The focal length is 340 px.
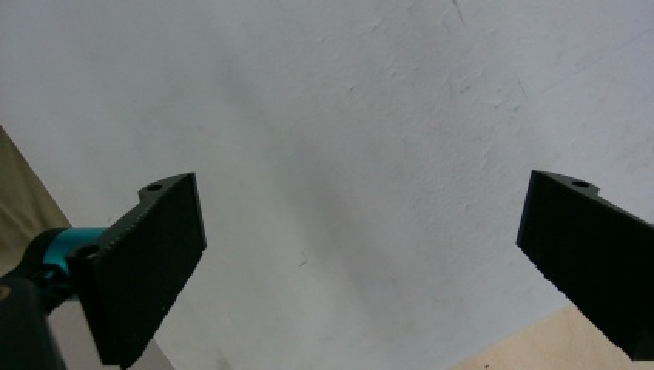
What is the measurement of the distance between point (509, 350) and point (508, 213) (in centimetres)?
9.1

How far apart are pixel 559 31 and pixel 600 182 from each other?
3.41 inches

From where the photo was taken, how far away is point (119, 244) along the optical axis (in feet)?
0.21

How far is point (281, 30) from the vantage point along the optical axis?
0.17 meters

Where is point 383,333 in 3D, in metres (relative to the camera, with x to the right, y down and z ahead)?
(0.033, 0.087, 0.195)

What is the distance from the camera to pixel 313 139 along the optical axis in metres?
0.18

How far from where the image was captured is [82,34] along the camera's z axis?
0.17 meters

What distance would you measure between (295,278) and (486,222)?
0.368 ft

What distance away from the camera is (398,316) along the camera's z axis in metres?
0.19

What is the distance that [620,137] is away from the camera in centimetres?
18.4

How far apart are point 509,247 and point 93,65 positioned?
0.24 metres

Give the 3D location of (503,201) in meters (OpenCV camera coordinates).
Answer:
(0.099, 0.009, 0.187)

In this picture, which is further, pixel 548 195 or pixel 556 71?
pixel 556 71

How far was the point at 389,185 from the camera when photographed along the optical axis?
7.23 inches

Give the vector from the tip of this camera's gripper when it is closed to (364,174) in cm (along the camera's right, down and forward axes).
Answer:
(1.2, -1.2, 7.0)

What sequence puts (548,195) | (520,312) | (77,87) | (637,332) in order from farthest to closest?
(520,312) → (77,87) → (548,195) → (637,332)

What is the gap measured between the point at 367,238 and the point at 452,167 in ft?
0.20

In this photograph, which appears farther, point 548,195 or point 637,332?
point 548,195

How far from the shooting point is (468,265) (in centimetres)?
19.1

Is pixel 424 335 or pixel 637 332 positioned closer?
pixel 637 332

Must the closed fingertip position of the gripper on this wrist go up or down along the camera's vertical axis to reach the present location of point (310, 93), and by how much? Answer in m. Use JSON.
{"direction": "up", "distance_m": 0.054}

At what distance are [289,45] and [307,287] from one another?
0.431 feet

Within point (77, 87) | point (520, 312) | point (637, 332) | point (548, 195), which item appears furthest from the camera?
point (520, 312)

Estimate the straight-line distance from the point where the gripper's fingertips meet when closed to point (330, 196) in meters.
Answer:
0.07

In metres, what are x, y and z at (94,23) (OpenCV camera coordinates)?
(-0.117, -0.081, 0.168)

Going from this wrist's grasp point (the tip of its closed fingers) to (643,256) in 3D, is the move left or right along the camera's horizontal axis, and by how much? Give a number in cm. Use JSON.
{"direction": "right", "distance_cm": 5.2}

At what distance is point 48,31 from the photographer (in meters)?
0.17
